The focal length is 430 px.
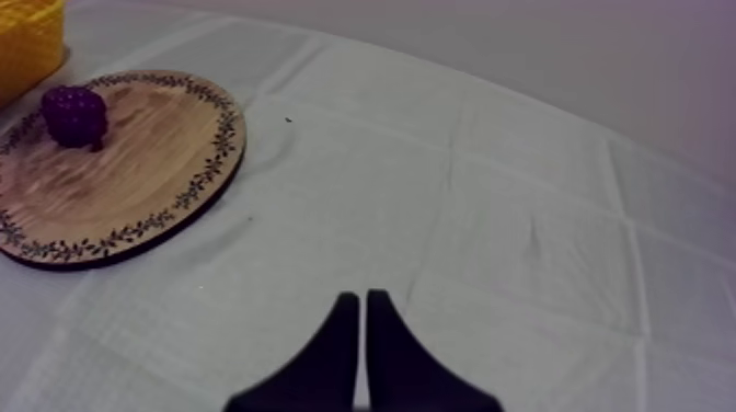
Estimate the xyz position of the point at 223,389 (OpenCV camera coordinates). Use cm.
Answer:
(-9.5, 11.1, 23.0)

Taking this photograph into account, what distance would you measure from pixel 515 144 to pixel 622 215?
0.16 meters

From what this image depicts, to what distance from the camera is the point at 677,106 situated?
538 mm

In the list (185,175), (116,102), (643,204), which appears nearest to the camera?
(185,175)

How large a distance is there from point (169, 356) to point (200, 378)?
2.5 cm

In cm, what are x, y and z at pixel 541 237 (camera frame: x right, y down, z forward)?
(15.3, 2.8, 38.5)

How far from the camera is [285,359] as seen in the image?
254 mm

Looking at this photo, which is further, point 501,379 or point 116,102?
point 116,102

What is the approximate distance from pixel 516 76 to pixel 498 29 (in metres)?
0.08

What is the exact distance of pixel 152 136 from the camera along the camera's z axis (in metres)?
0.36

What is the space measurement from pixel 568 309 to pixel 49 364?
39.8cm

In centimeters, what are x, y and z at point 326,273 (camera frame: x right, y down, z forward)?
(-3.9, 4.8, 30.7)

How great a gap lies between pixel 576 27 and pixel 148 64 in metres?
0.57

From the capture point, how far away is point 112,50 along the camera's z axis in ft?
1.54

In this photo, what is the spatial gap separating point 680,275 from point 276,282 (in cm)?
42.6

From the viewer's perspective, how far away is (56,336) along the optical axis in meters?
0.21

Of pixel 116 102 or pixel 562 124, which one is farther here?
pixel 562 124

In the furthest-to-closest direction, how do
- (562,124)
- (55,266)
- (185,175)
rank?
(562,124)
(185,175)
(55,266)

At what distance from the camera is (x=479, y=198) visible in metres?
0.40

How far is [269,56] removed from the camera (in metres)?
0.51

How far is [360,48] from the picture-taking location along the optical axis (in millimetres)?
575

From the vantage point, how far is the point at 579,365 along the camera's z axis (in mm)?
295

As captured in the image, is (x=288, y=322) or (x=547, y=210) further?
(x=547, y=210)
